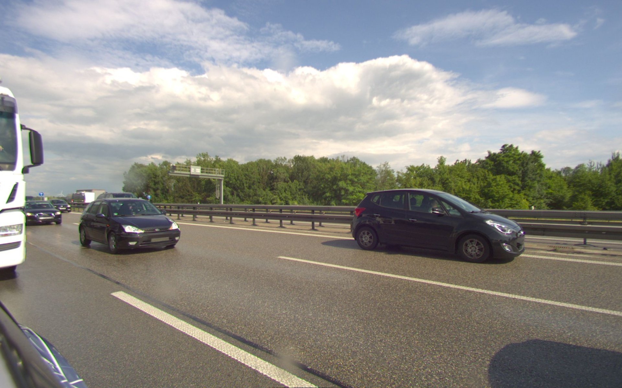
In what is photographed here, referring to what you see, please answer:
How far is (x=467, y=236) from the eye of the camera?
694cm

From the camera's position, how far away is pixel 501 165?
50577 mm

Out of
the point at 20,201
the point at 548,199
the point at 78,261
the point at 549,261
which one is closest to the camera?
the point at 20,201

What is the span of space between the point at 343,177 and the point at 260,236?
41.3 m

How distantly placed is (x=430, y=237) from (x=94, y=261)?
7.88m

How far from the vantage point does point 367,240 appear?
850 centimetres

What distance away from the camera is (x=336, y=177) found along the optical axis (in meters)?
49.3

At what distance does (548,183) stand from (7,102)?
6324 cm

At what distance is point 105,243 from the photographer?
8847 millimetres

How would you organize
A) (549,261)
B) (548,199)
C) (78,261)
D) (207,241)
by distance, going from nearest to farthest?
(549,261) → (78,261) → (207,241) → (548,199)

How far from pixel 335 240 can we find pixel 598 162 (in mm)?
89336

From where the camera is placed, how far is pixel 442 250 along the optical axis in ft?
23.7

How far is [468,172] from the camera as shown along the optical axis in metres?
54.8

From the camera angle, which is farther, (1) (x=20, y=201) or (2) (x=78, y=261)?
(2) (x=78, y=261)

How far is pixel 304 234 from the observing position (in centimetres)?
1223

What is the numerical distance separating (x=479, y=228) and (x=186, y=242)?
861 cm

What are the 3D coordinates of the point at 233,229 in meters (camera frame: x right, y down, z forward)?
(-3.38, 1.64, 14.94)

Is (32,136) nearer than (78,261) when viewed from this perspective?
Yes

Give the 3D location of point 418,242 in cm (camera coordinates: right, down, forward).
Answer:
(267, 115, 770)

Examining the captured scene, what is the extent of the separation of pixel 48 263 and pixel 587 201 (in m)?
49.9

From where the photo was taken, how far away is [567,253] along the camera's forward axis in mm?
8058

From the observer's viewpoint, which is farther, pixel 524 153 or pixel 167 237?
pixel 524 153

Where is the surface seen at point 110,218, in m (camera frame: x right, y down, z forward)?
(-5.47, 0.69, 9.04)
